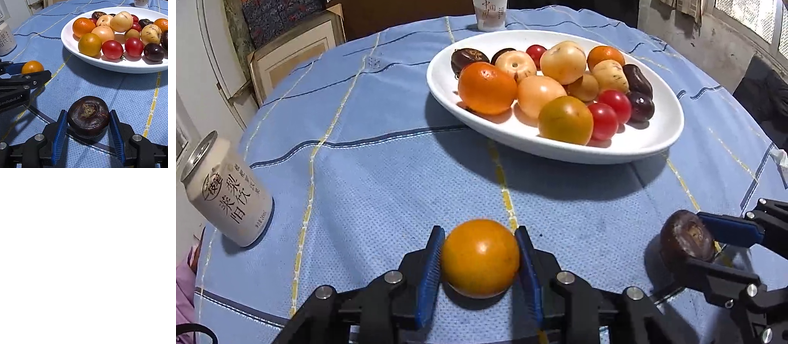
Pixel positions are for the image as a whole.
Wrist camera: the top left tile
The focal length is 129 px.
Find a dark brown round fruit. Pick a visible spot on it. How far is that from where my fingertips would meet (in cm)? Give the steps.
Where the fingertips would meet: pixel (90, 116), depth ≈ 12.9 cm
Dark brown round fruit: pixel (88, 116), depth ≈ 11.5 cm
Forward = object depth - fingertip depth = 11.5 - 12.9 = -1.4 cm
Right of the fingertips ≈ -0.2 cm
Down from the fingertips ≈ -0.4 cm
Distance = sqrt(forward^2 + right^2 + down^2) = sqrt((-1.4)^2 + (-0.2)^2 + (-0.4)^2) = 1.5 cm
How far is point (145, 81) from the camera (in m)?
0.168
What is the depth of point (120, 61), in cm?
19.0
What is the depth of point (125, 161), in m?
0.062
